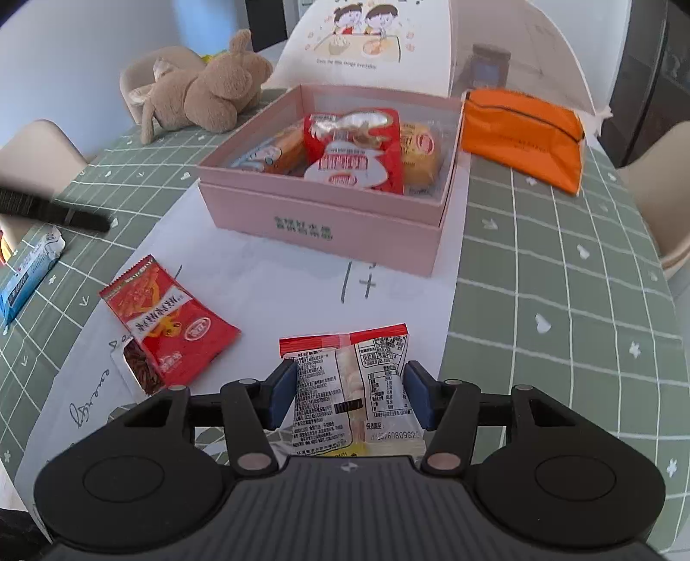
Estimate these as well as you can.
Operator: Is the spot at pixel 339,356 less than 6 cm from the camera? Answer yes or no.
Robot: no
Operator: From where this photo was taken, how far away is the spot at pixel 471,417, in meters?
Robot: 0.072 m
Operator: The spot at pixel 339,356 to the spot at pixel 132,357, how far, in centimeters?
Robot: 17.6 cm
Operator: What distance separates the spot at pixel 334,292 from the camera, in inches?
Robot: 9.2 in
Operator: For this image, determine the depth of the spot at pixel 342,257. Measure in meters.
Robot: 0.251 m
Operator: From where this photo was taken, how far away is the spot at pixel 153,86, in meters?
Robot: 0.388 m
